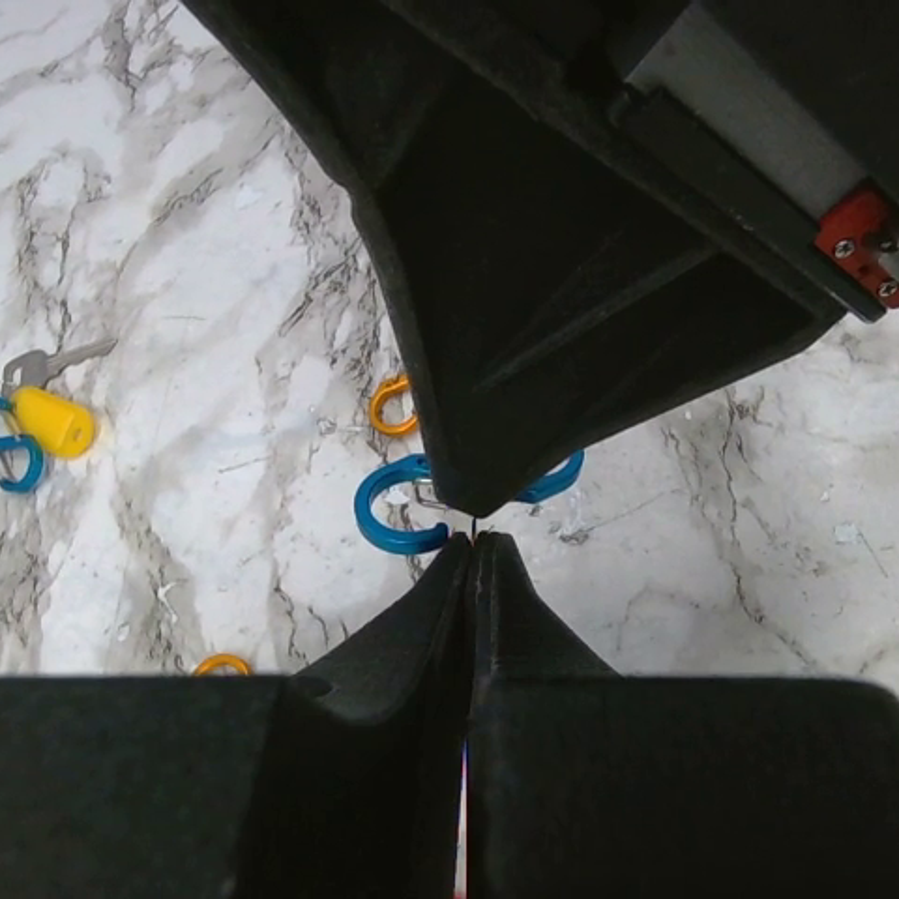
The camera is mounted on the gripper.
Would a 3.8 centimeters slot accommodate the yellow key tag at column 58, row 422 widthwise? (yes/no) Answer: Yes.
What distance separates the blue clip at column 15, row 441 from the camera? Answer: 29.5 centimeters.
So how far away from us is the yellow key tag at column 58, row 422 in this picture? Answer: 29.6 centimeters.
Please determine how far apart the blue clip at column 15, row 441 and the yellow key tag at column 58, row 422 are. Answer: 1.9 centimeters.
